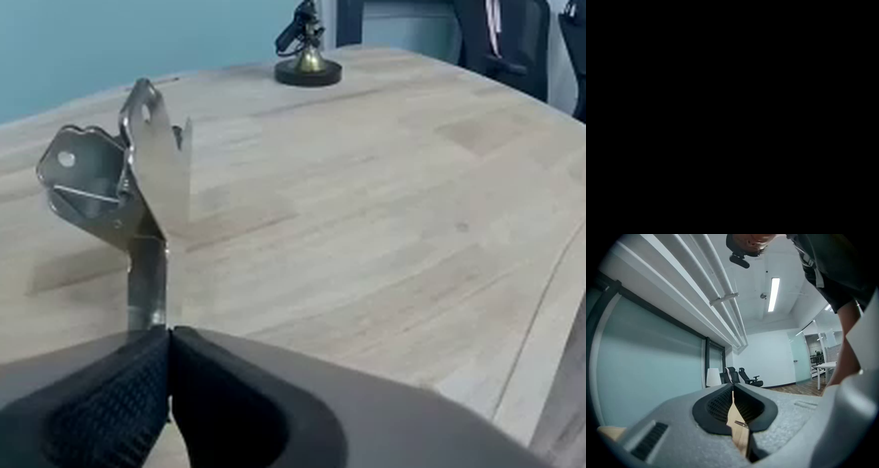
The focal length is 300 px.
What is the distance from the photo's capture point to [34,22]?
0.537 meters

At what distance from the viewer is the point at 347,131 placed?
1.316 feet

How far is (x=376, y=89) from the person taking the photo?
1.750 ft

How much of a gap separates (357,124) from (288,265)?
265 mm

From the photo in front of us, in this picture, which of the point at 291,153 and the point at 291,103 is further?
the point at 291,103

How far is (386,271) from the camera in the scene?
239 millimetres

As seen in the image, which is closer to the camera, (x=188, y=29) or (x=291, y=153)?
(x=291, y=153)

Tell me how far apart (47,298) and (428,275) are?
0.943 feet

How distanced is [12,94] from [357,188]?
1.065 m

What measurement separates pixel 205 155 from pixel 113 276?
192mm

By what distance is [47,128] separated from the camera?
0.389 m

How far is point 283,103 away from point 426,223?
0.999ft

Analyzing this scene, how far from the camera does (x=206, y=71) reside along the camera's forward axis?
24.66 inches

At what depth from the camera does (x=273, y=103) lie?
0.469 meters

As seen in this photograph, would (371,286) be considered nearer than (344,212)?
Yes

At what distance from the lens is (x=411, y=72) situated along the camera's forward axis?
2.073 ft

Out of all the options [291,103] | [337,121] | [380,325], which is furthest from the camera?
[291,103]

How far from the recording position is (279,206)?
282 mm

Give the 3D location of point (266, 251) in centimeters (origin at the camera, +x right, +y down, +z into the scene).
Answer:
(-2.0, 1.3, 24.3)

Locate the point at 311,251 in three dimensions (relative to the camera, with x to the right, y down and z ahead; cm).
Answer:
(1.4, 1.3, 24.8)

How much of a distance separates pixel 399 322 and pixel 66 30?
3.506 feet

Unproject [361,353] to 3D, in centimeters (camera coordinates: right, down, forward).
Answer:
(4.3, 7.1, 19.2)

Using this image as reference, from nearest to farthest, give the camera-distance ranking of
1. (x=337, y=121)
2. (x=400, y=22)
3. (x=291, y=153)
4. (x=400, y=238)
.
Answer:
(x=400, y=238) → (x=291, y=153) → (x=337, y=121) → (x=400, y=22)
